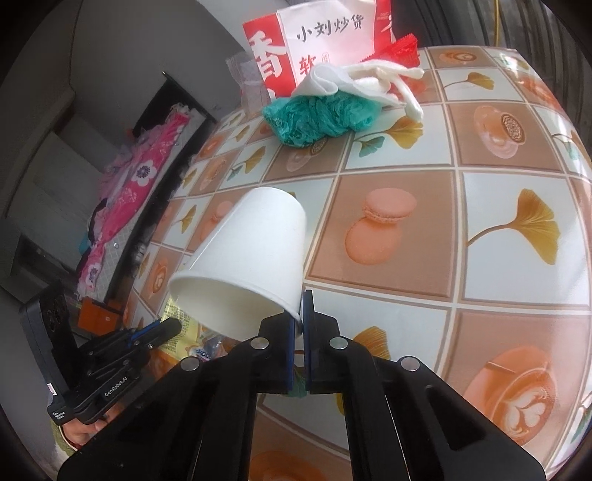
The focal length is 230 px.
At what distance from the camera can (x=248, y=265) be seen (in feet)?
0.347

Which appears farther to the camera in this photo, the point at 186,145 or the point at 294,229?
the point at 186,145

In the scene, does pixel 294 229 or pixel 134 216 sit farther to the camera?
pixel 134 216

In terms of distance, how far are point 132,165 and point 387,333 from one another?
96.07 inches

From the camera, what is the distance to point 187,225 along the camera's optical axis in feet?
1.025

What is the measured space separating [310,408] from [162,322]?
0.524 ft

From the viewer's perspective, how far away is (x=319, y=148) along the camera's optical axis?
0.748 feet

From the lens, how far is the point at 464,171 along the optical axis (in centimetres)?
12.4

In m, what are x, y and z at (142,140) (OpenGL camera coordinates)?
(-1.932, 1.232, -2.064)

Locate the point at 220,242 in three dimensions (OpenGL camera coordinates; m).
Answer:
(-0.044, -0.001, -0.119)

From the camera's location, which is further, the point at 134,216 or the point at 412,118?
the point at 134,216

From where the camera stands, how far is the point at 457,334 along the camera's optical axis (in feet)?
0.284

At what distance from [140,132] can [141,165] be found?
4.889ft

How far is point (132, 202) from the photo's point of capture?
142.7 cm

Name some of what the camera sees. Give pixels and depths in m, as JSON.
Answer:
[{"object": "paper cup", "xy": [248, 255], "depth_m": 0.110}]

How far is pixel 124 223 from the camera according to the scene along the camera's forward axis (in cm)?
139.0

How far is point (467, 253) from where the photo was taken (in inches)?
4.04

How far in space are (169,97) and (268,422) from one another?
2.618 meters
